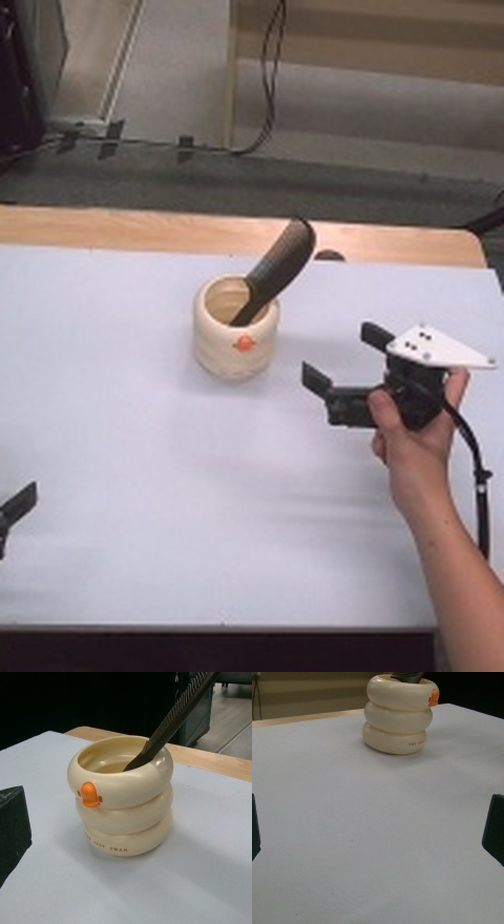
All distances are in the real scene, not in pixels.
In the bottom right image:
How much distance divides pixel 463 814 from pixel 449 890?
103mm

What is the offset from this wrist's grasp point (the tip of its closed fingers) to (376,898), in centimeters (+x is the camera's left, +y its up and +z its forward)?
(-0.5, -6.1, 4.4)

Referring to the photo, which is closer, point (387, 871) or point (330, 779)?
point (387, 871)

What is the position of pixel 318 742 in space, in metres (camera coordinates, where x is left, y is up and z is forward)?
(0.097, 0.092, 0.362)

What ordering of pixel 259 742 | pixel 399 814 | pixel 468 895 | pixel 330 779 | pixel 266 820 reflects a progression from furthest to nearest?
1. pixel 259 742
2. pixel 330 779
3. pixel 399 814
4. pixel 266 820
5. pixel 468 895

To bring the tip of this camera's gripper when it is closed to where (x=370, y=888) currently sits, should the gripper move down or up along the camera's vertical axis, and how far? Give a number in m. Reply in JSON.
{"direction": "down", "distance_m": 0.057}

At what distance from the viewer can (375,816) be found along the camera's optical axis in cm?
23.0

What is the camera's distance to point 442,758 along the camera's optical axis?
0.369m

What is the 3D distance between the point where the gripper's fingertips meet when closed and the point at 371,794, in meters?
0.146

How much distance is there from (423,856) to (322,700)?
5.238 feet

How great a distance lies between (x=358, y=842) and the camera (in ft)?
0.646

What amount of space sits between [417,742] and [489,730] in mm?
262

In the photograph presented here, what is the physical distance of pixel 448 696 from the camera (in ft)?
3.528

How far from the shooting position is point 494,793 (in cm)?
30.4

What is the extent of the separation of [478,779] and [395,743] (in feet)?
0.401

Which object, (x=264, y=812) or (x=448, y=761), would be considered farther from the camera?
(x=448, y=761)

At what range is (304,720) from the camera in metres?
0.484

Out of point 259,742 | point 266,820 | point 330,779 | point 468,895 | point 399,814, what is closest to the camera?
point 468,895

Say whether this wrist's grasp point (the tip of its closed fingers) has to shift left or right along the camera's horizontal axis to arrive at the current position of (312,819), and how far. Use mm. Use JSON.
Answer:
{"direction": "left", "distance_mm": 56}

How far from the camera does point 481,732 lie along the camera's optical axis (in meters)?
0.509

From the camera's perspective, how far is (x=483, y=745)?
17.62 inches

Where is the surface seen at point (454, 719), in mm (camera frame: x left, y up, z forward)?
(-174, 182, 559)

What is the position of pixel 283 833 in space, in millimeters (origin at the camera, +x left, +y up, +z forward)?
(82, -31, 191)

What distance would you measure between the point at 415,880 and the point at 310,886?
0.255 feet

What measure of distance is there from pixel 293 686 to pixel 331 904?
1572 mm

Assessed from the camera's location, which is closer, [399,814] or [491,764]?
[399,814]

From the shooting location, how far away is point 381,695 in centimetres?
31.1
